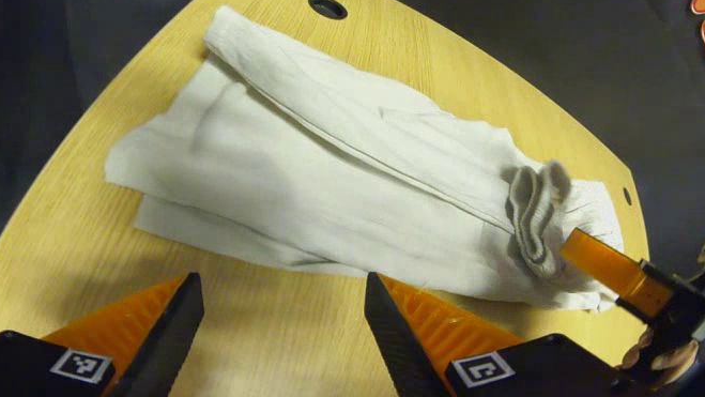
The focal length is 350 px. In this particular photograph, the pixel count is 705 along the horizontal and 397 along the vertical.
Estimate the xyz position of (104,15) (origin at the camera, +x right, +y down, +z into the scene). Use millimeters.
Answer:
(-356, -293, 331)

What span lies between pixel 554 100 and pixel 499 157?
0.384m

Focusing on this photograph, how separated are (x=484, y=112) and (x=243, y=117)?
34.8 centimetres

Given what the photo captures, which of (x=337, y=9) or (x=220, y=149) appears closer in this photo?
(x=220, y=149)

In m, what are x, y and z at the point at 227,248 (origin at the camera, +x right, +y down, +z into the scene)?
(-0.078, 0.039, 0.206)

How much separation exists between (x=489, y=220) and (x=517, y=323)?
0.134 metres

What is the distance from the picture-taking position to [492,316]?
304mm

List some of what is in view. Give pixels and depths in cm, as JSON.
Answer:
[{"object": "ribbed waist", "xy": [534, 217], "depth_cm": 33.5}, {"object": "white trousers", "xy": [307, 174], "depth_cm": 25.8}]

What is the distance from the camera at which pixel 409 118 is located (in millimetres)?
350

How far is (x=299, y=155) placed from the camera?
0.859 feet

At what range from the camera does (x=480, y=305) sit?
301 millimetres

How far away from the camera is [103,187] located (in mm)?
178

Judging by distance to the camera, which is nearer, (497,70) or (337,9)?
(337,9)

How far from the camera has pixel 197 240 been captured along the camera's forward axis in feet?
0.649

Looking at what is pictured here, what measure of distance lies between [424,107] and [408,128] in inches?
1.92

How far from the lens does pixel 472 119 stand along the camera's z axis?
42.8 centimetres

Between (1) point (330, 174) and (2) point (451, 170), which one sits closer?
(1) point (330, 174)

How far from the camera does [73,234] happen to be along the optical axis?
0.158m
